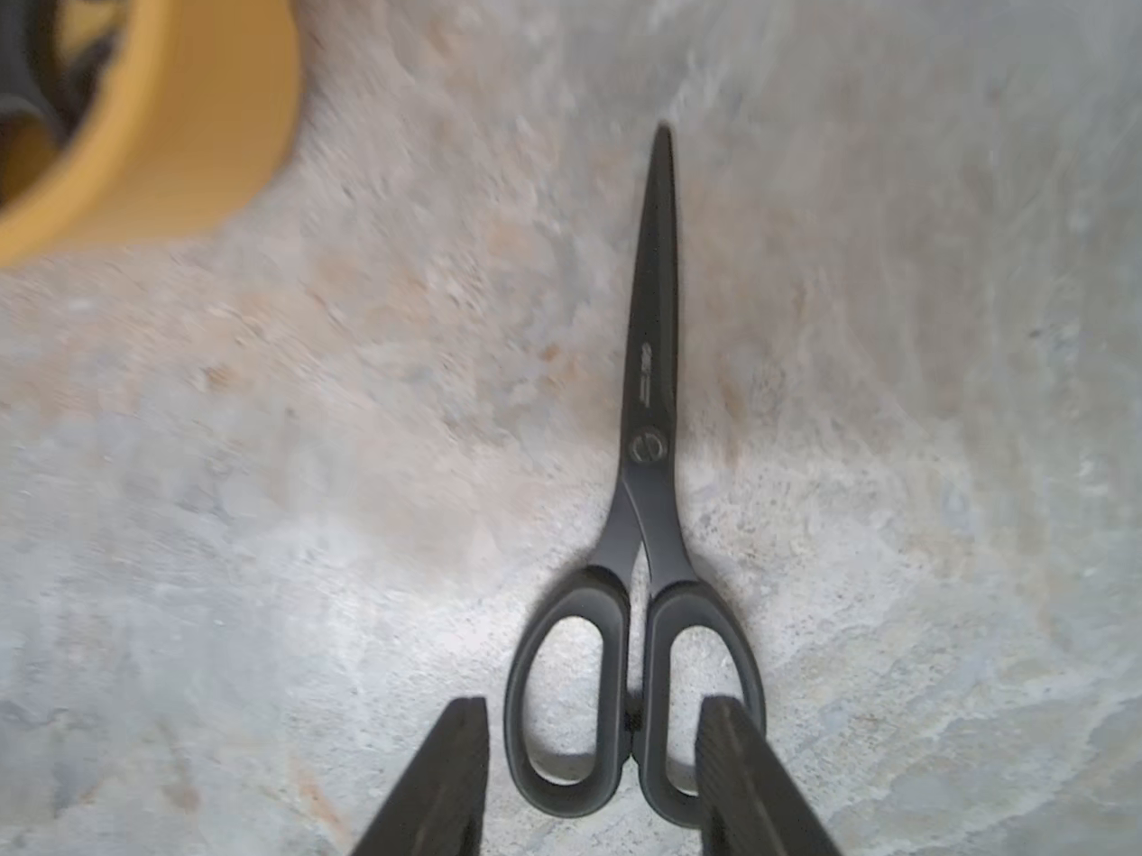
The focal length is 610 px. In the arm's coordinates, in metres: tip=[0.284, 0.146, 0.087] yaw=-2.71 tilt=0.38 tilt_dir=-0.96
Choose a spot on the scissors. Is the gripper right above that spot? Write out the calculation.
Scissors: at (590, 595)
Where the gripper would land: (613, 546)
Gap right in the image ≈ -0.006 m
Gap up in the image ≈ -0.011 m
Image right, in the arm's axes = (cos(yaw), sin(yaw)) = (cos(-2.71), sin(-2.71)) = (-0.908, -0.418)
Image up, in the arm's axes = (-sin(yaw), cos(yaw)) = (0.418, -0.908)
Move = gap right * image right + gap up * image up = -0.006 * (-0.908, -0.418) + (-0.011) * (0.418, -0.908) = (0.001, 0.012) m
Goal = tip + move = (0.284, 0.146) + (0.001, 0.012) = (0.285, 0.158) m
Distance to move = sqrt(0.001^2 + 0.012^2) = 0.012 m
Lined up (within 0.02 m)? 0.012 < 0.02, so yes
